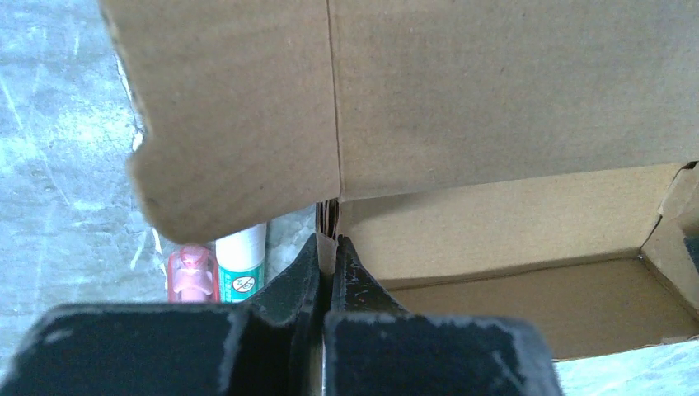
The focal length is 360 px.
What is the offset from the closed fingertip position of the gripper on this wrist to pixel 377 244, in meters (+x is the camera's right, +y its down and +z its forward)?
(0.020, 0.003, 0.018)

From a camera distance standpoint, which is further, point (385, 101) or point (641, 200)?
point (641, 200)

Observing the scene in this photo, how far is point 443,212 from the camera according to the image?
6.34 inches

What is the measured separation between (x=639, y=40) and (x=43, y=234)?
22.0 centimetres

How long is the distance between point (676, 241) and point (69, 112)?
0.890 feet

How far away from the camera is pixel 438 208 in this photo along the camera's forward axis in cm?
15.9

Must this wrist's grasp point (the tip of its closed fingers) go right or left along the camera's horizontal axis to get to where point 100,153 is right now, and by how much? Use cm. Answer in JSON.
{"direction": "left", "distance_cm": 8.4}

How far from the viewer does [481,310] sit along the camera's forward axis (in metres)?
0.18

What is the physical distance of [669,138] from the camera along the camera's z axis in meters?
0.12

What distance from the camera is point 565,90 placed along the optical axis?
0.10 metres

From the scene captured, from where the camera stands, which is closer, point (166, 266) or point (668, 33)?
point (668, 33)

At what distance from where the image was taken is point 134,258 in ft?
0.52

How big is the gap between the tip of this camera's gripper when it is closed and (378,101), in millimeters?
69

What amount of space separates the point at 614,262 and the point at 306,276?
190 mm

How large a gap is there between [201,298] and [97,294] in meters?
0.05

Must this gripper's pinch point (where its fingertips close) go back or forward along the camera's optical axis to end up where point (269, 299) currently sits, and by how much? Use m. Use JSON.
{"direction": "back", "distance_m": 0.068}

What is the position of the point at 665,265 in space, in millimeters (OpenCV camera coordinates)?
(168, 34, 186)

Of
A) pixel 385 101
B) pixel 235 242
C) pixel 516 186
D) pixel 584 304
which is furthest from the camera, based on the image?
pixel 584 304

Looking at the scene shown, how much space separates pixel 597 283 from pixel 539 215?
0.201ft

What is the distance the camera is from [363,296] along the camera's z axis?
0.08m

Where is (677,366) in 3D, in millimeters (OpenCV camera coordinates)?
(274, 139, 295)

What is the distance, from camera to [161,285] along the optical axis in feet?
0.56

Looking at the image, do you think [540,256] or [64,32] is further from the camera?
[540,256]

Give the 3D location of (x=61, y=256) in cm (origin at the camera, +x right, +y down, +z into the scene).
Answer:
(-12.5, 2.5, 15.3)

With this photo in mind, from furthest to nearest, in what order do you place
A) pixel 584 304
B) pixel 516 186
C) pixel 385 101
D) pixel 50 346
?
pixel 584 304 > pixel 516 186 > pixel 385 101 > pixel 50 346

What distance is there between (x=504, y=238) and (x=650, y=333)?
0.292 ft

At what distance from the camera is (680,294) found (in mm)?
183
